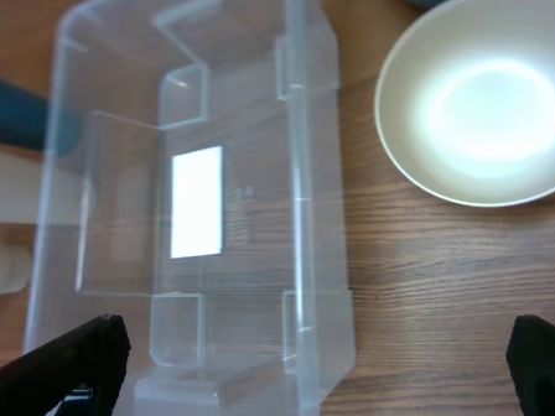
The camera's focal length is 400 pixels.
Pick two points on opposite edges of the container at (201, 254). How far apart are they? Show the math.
Real span ~ 28.4 cm
Edge pixels: (41, 193), (341, 193)
Span in pixels = 341 - 41 = 300 px
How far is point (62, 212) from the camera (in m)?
0.387
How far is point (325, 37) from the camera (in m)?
0.382
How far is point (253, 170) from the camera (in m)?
0.443
